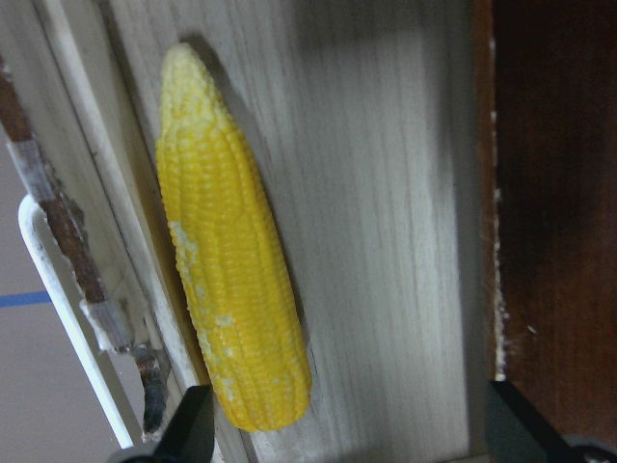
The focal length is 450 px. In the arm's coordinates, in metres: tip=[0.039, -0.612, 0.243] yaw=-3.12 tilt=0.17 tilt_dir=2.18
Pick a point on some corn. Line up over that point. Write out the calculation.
Corn: pixel (229, 262)
Going straight down, the gripper lands at: (319, 301)
Gap right in the picture ≈ -0.041 m
Gap up in the picture ≈ 0.039 m
Picture right, in the arm's axes = (cos(yaw), sin(yaw)) = (cos(-3.12), sin(-3.12)) = (-1.000, -0.022)
Picture up, in the arm's axes = (-sin(yaw), cos(yaw)) = (0.022, -1.000)
Move = gap right × picture right + gap up × picture up = -0.041 × (-1.000, -0.022) + 0.039 × (0.022, -1.000) = (0.042, -0.038) m
New position = tip + move = (0.039, -0.612) + (0.042, -0.038) = (0.081, -0.650) m
Distance to move = √(0.042² + (-0.038)²) = 0.057 m
Already lined up (within 0.02 m)? 0.057 ≥ 0.02, so no
